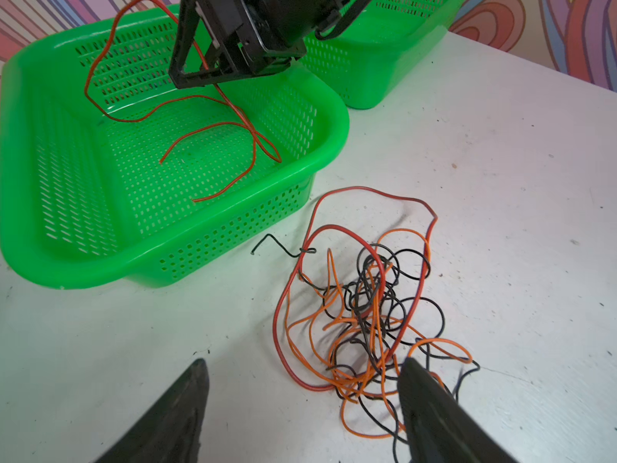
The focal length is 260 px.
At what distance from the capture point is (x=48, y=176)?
216 millimetres

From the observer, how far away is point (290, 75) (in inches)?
10.56

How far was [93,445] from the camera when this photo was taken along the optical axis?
0.184 metres

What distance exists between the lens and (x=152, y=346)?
0.218 metres

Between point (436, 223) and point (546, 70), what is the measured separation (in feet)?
1.290

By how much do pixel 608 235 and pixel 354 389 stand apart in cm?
30.5

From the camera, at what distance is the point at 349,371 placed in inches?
8.21

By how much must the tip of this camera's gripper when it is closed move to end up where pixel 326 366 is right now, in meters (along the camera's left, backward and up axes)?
(-0.016, -0.114, -0.052)

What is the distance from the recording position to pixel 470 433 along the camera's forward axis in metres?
0.065

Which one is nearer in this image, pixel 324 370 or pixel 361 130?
pixel 324 370

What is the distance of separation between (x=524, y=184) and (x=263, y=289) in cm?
32.1

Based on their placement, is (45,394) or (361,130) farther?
(361,130)

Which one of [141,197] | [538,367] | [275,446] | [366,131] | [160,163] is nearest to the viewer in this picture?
[275,446]

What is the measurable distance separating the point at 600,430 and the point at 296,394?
21.7cm

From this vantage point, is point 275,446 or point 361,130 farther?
point 361,130

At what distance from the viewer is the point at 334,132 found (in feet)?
0.696

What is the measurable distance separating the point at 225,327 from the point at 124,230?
15.3 cm

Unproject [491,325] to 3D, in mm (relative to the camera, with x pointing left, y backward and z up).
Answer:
(-157, -226, -75)

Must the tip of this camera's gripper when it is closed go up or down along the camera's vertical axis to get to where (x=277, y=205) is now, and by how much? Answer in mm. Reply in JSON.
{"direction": "up", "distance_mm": 72}

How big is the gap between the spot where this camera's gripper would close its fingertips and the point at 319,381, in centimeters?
12.5

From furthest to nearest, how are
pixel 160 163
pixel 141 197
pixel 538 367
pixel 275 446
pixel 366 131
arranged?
1. pixel 366 131
2. pixel 160 163
3. pixel 141 197
4. pixel 538 367
5. pixel 275 446

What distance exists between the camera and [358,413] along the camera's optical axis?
194 mm

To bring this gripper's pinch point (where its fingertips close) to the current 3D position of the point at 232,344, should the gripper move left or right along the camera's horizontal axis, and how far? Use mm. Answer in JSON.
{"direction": "left", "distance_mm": 62}

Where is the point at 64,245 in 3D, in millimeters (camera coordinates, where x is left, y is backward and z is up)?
(177, -183, -9)

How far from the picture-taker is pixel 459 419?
2.70 inches

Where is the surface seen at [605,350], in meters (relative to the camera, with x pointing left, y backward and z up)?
(-0.241, -0.216, -0.090)

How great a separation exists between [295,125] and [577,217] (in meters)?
0.319
